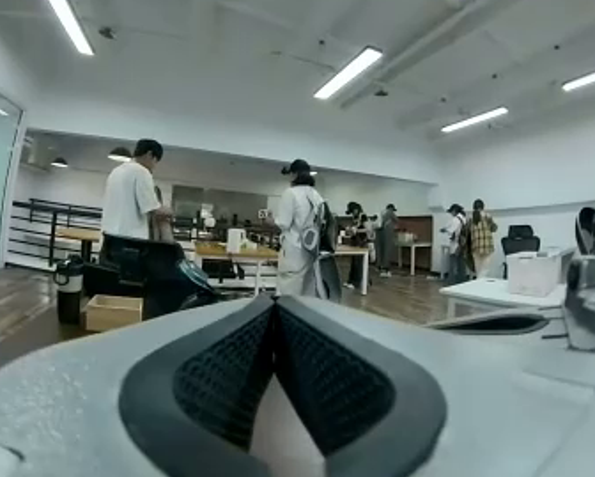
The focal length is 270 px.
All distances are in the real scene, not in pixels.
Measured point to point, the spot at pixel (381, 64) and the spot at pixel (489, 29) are 5.2 ft apart.
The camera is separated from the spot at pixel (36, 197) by 13.3 ft.
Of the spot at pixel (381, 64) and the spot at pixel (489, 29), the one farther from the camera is the spot at pixel (381, 64).
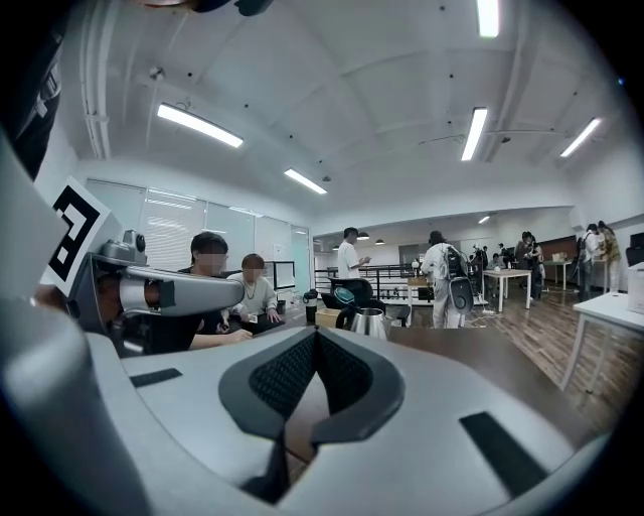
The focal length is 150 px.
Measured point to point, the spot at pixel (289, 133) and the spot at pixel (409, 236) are 17.3 ft apart.
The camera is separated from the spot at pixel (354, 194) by 13.9 ft.
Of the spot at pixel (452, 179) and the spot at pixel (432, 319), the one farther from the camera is the spot at pixel (452, 179).
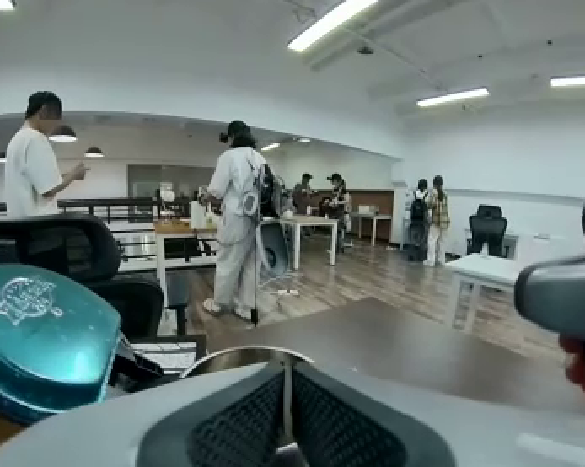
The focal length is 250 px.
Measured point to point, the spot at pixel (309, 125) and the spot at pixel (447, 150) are 10.2 ft apart.
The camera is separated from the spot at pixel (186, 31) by 9.5 ft.
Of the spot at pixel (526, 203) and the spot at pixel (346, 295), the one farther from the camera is the spot at pixel (526, 203).
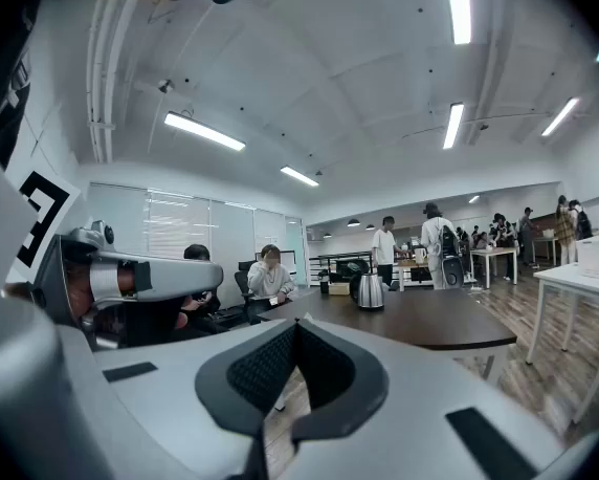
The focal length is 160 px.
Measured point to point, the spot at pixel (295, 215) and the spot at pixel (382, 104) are 12.0 ft apart.
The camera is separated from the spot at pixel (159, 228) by 7.2 ft.
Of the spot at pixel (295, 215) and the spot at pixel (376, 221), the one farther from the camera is the spot at pixel (376, 221).
